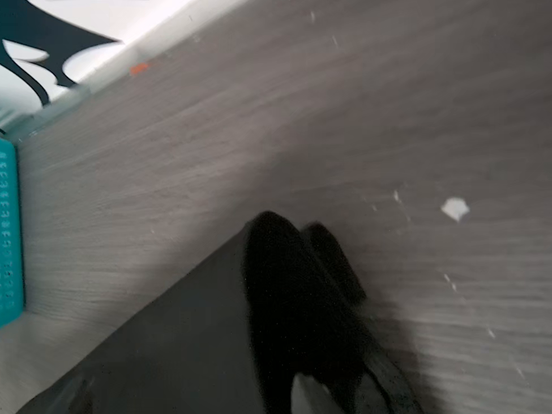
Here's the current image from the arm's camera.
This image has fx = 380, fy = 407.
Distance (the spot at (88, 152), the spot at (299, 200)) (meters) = 0.21
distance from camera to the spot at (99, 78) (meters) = 0.31
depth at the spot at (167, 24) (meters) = 0.26
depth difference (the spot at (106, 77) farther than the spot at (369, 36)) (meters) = 0.13
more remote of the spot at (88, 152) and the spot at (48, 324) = spot at (48, 324)
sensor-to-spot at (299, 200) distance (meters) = 0.19
